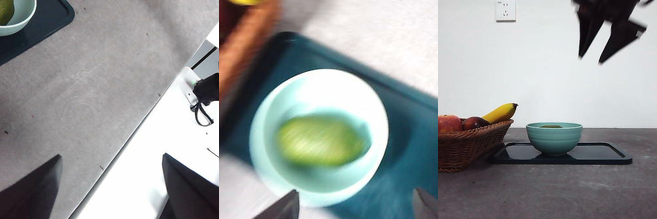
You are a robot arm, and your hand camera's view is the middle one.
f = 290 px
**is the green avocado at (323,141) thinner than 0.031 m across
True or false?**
false

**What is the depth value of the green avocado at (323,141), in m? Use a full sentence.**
Measured from the camera, the green avocado at (323,141) is 0.262 m away.

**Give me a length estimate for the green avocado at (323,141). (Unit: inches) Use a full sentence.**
The longest side of the green avocado at (323,141) is approximately 3.4 in.

